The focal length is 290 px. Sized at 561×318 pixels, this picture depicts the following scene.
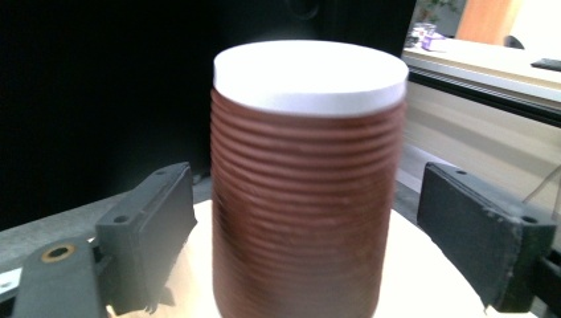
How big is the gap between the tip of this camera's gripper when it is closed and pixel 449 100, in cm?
154.7

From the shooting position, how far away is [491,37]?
10.373ft

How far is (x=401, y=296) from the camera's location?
1.415 ft

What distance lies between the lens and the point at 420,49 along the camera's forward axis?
151.0cm

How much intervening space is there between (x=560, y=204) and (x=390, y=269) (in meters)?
1.147

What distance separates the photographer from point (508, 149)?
1231 millimetres

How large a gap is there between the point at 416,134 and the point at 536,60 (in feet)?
1.920

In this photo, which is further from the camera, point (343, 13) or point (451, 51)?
point (451, 51)

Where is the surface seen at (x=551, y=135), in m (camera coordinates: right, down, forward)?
(1.046, -0.091, 1.098)

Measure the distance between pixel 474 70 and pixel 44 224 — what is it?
6.938 ft

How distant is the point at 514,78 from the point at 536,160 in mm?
348

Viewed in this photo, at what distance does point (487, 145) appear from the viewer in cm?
129.7

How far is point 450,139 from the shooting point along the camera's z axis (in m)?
1.438

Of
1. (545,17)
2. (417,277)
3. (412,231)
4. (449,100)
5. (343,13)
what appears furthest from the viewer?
(545,17)

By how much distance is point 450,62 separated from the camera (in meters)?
1.310

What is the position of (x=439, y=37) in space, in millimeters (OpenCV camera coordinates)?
(829, -628, 1470)

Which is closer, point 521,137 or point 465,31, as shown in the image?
point 521,137

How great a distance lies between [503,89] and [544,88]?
123 mm

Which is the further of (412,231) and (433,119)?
(433,119)

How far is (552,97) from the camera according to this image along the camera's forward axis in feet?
3.335

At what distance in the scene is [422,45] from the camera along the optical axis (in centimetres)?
152.7

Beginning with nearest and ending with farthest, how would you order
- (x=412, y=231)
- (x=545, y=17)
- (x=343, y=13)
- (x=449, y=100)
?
(x=412, y=231), (x=343, y=13), (x=449, y=100), (x=545, y=17)

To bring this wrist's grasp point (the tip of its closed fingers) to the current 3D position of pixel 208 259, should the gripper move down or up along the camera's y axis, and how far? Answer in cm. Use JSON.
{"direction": "down", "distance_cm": 16.1}

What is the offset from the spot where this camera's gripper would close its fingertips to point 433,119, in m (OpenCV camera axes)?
(0.793, -0.214, 1.375)

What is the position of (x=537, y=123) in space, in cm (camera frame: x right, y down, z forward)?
(101.8, -14.0, 112.2)

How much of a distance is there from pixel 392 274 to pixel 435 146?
4.133ft
